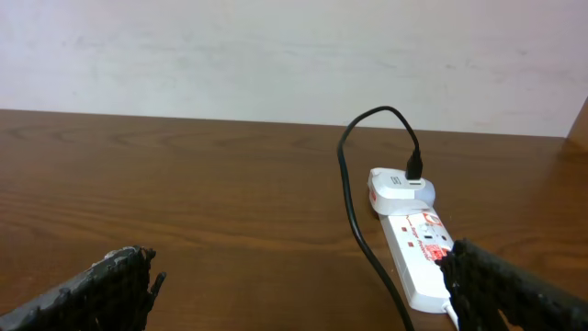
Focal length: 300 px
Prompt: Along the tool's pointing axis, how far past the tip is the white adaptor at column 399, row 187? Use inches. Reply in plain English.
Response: It's 8.8 inches.

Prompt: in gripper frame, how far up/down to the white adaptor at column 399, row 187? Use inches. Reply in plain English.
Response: Go 3.6 inches down.

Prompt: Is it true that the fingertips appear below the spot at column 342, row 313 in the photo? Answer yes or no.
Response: No.

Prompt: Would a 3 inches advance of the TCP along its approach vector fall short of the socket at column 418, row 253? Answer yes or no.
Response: yes

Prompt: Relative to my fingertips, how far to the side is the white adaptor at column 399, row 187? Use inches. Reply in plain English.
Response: It's 4.7 inches to the right.

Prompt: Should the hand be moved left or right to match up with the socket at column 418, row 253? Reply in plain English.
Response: right

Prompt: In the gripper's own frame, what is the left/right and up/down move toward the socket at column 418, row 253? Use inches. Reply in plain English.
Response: The gripper should go 4.9 inches to the right and 5.2 inches down.

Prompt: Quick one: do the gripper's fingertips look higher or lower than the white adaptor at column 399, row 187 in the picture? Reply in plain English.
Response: In the picture, the gripper's fingertips appear lower than the white adaptor at column 399, row 187.

